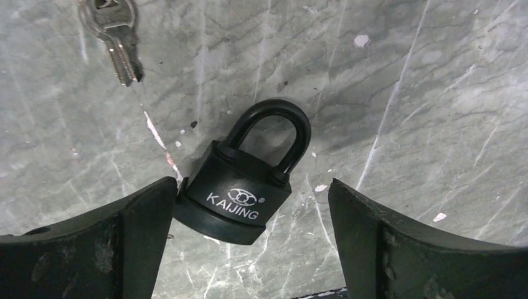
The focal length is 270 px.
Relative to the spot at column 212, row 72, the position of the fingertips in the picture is lower.
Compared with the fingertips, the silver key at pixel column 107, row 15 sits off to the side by 6 centimeters to the left.
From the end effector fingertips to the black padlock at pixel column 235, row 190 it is 1 centimeter.
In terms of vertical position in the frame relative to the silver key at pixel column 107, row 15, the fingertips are further down.
